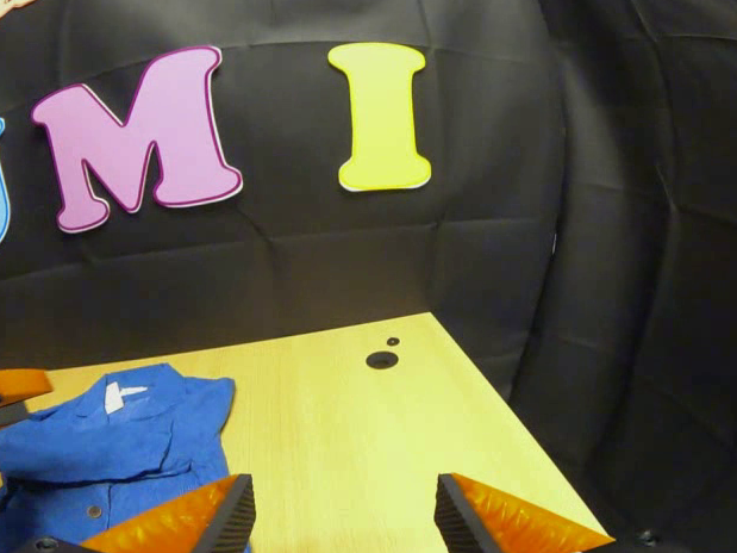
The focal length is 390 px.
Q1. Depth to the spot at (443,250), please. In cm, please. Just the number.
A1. 76.2

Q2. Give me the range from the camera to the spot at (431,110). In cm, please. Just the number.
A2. 64.5

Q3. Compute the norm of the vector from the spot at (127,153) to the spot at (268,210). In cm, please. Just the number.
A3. 27.9

